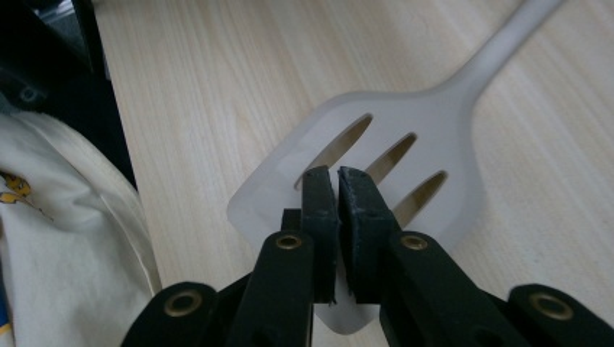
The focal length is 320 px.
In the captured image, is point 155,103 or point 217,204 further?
point 155,103

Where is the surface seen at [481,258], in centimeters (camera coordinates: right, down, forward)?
(7.6, 3.7, 13.6)

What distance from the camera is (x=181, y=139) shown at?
0.575ft

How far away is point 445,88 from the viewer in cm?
15.1

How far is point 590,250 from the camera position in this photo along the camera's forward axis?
0.426ft

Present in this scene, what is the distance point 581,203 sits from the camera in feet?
0.44

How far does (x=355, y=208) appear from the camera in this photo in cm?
7.7

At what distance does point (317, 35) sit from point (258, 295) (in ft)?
0.51

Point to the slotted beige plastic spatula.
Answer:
(377, 166)

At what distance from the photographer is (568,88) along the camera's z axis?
14.6cm

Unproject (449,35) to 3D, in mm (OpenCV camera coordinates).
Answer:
(74, -71, 161)

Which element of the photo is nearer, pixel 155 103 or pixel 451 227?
pixel 451 227

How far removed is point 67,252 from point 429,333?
0.591ft

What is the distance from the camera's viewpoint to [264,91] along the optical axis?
0.567ft

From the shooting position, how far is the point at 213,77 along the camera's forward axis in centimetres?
18.1

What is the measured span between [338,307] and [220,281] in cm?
8.2

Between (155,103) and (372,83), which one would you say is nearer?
(372,83)

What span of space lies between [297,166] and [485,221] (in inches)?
3.48
